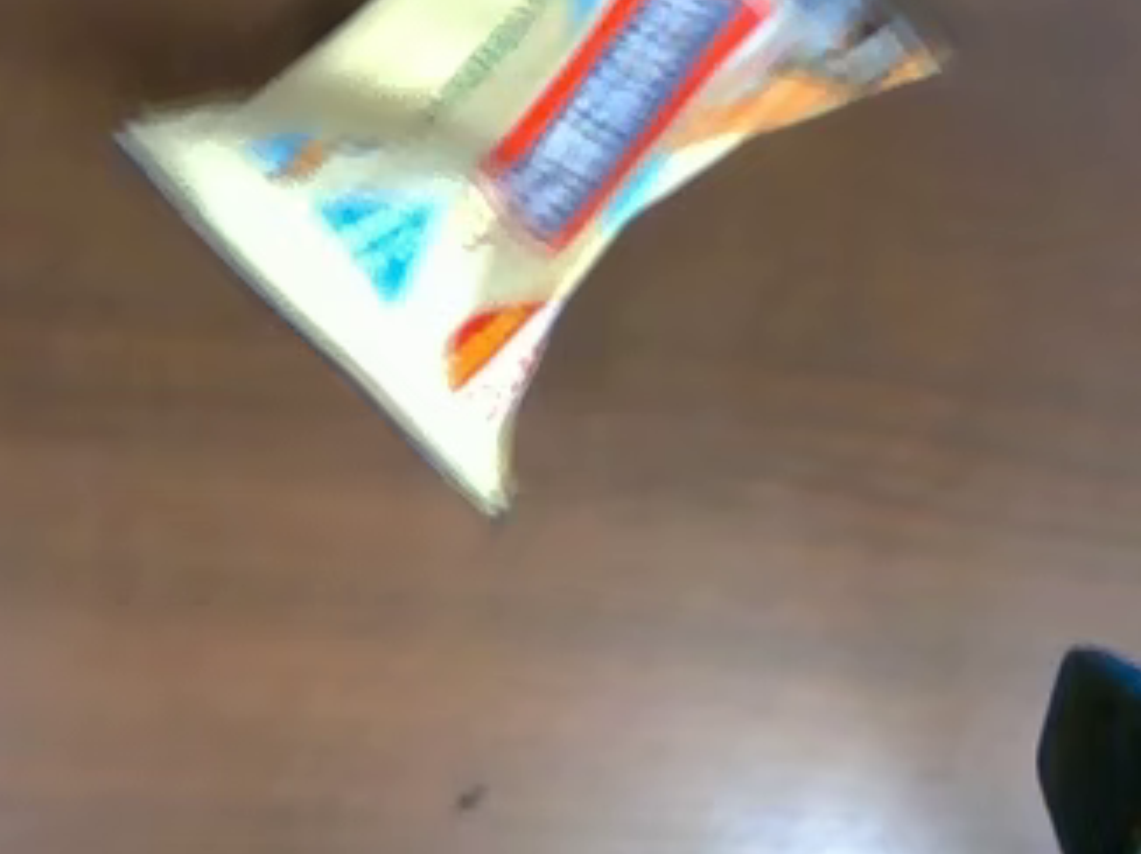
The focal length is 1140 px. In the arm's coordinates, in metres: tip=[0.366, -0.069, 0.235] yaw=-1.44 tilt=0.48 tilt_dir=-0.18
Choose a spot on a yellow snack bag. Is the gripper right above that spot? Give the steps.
Yellow snack bag: at (635, 15)
Spot straight below the gripper: (360, 430)
Gap right in the picture ≈ 0.071 m
Gap up in the picture ≈ 0.115 m
Picture right, in the arm's axes = (cos(yaw), sin(yaw)) = (cos(-1.44), sin(-1.44)) = (0.130, -0.991)
Picture up, in the arm's axes = (-sin(yaw), cos(yaw)) = (0.991, 0.130)
Move = gap right × picture right + gap up × picture up = 0.071 × (0.130, -0.991) + 0.115 × (0.991, 0.130) = (0.123, -0.055) m
Target = tip + move = (0.366, -0.069) + (0.123, -0.055) = (0.489, -0.124) m
Length of the move = √(0.123² + (-0.055)²) = 0.135 m
Lined up (within 0.02 m)? 0.135 ≥ 0.02, so no
